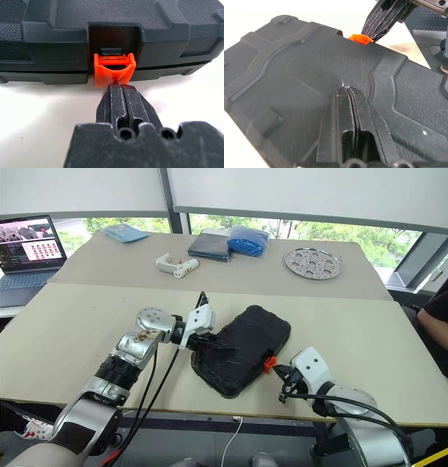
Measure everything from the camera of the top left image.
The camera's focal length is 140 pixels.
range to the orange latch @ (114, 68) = 0.095 m.
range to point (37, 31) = 0.080 m.
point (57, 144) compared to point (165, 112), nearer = Point (57, 144).
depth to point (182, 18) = 0.100 m.
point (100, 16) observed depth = 0.091 m.
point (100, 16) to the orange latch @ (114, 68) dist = 0.035 m.
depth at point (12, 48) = 0.082 m.
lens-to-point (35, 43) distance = 0.079 m.
